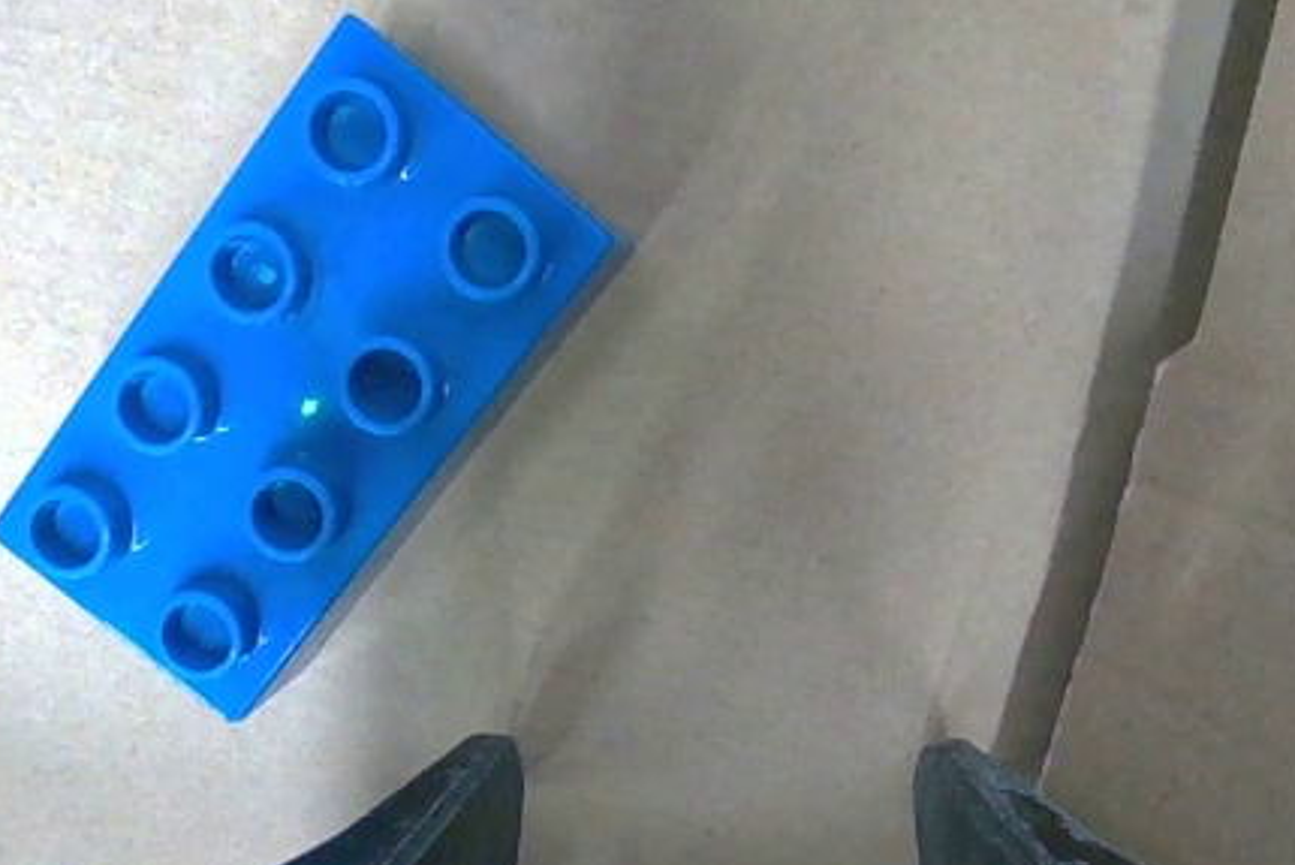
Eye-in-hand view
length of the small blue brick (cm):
6
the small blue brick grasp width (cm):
3
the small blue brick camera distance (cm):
13
